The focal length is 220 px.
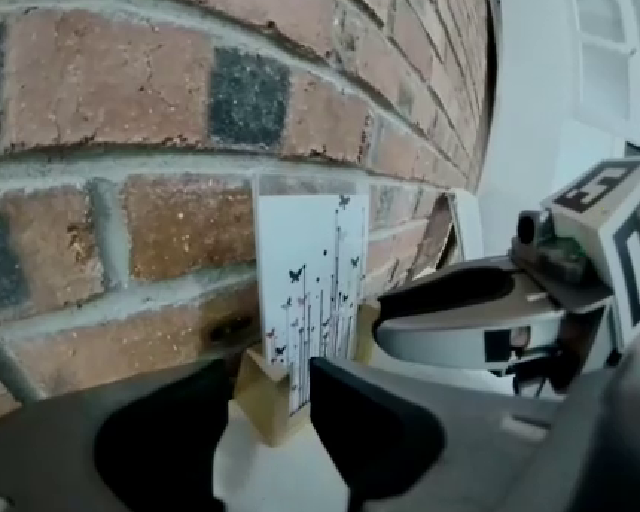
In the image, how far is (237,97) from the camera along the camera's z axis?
7.9cm

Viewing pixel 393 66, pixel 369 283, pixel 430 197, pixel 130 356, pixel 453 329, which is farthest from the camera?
pixel 430 197

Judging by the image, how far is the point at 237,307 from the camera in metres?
0.13

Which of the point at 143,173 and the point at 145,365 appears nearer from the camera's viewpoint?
the point at 143,173

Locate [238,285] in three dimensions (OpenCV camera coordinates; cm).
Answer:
(-4.6, 1.7, 12.2)

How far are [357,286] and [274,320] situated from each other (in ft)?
0.24

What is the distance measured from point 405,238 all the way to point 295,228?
0.30 meters

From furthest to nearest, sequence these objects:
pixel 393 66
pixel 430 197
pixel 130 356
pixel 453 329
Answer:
pixel 430 197
pixel 393 66
pixel 453 329
pixel 130 356

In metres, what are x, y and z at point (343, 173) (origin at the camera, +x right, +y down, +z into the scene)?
(0.018, -0.059, 0.159)

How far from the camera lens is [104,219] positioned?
5.6 centimetres

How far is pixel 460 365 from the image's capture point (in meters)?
0.11

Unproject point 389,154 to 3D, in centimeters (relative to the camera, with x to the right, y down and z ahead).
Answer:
(6.9, -9.6, 20.7)

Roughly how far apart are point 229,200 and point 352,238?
74 mm

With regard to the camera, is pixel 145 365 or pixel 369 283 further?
pixel 369 283

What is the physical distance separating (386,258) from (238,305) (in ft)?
0.77

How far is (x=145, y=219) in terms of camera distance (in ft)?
0.23

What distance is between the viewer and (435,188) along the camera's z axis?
405 mm

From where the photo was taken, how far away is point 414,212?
1.125 ft

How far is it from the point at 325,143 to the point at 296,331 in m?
0.11

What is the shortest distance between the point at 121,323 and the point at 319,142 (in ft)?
0.47

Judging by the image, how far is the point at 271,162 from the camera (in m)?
0.11

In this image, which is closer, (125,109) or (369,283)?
(125,109)

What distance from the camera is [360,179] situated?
0.596ft
